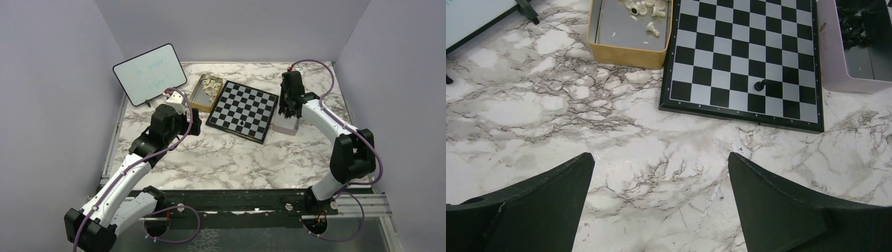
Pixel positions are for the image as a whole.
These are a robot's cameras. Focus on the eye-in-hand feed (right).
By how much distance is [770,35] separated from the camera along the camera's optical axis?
408mm

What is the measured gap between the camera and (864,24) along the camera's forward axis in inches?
18.24

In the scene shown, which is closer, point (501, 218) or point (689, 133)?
point (501, 218)

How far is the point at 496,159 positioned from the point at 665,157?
236 mm

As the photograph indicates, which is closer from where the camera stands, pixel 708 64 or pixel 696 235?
pixel 696 235

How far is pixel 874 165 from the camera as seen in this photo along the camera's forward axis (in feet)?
1.310

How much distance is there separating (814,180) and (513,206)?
42.3 cm

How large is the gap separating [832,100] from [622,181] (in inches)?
15.80

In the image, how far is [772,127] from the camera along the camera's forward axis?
1.265ft

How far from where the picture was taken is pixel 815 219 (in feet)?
0.200

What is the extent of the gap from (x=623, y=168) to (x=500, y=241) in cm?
26.8

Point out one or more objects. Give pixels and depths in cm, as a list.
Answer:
- gold tin (627, 51): 33.3 cm
- board (745, 52): 39.1 cm

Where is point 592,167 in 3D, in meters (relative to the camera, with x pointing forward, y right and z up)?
(0.149, -0.051, -0.026)

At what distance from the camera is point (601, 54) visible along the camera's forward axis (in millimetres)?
343

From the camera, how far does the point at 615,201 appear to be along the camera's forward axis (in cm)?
32.2

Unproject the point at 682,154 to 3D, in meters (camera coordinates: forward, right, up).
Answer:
(0.352, 0.018, -0.040)

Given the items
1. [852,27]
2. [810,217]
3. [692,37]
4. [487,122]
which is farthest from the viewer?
[852,27]

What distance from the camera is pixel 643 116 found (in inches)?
14.01
